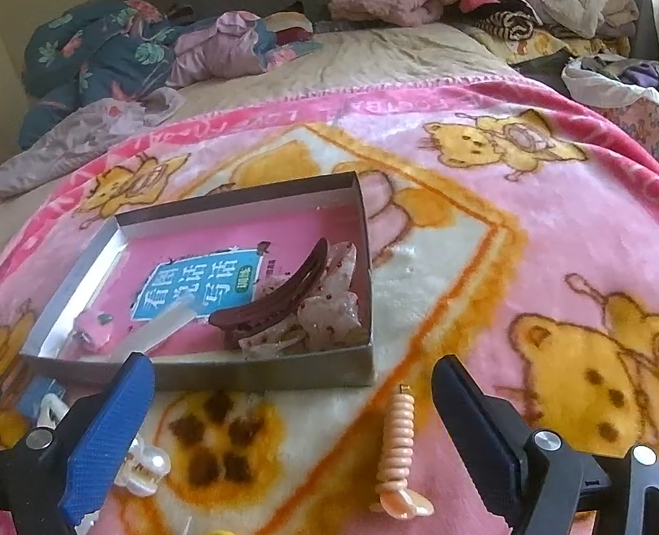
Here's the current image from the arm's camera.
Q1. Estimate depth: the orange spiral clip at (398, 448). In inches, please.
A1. 7.6 inches

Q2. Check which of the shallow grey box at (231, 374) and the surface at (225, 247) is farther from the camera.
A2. the surface at (225, 247)

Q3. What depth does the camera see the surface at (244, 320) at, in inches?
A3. 10.7 inches

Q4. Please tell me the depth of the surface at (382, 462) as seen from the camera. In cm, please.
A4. 19.2 centimetres

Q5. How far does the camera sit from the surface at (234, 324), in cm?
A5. 27.0 centimetres

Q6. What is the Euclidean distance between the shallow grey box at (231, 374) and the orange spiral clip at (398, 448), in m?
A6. 0.115 metres

